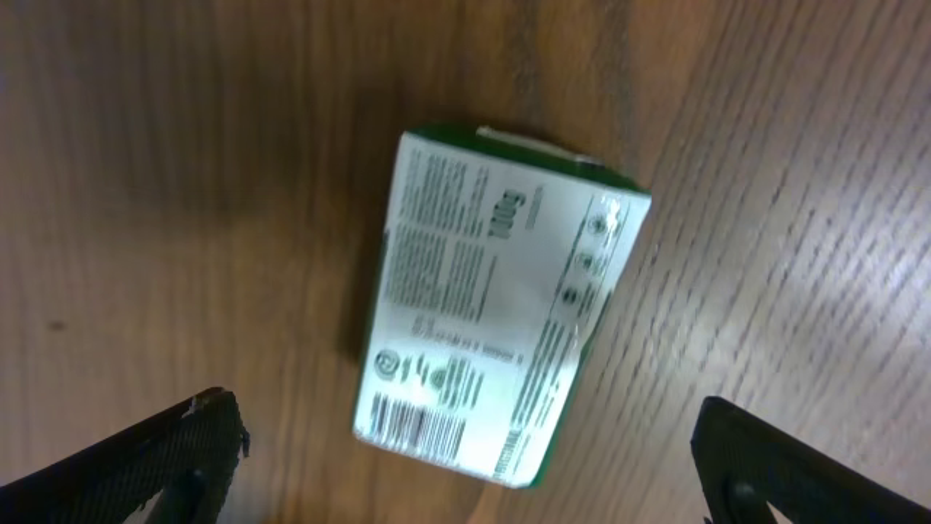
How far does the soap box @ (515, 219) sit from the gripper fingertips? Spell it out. five centimetres
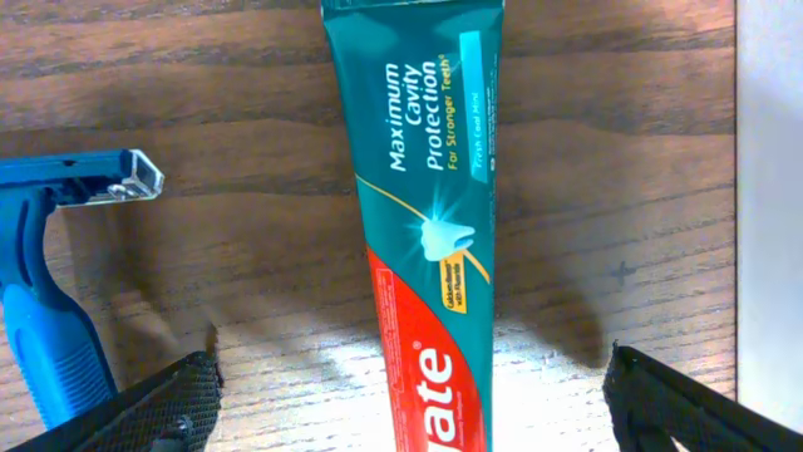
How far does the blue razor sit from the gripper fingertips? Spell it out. seven centimetres
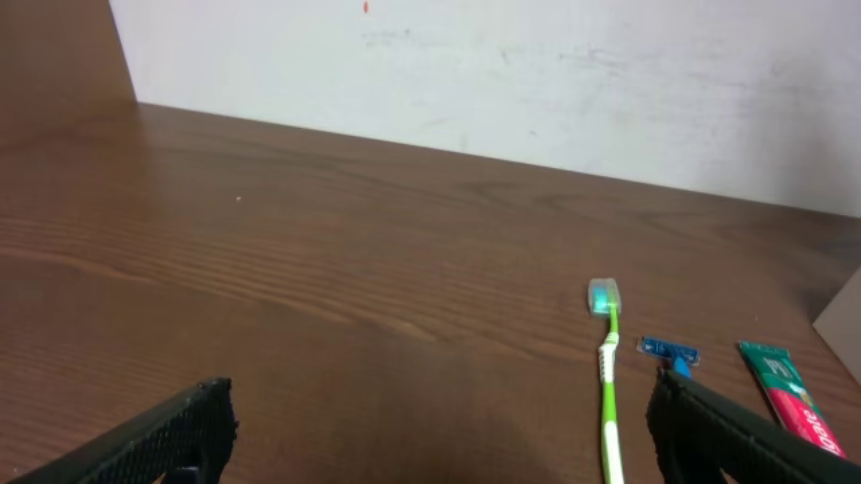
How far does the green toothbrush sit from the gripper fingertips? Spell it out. thirty centimetres
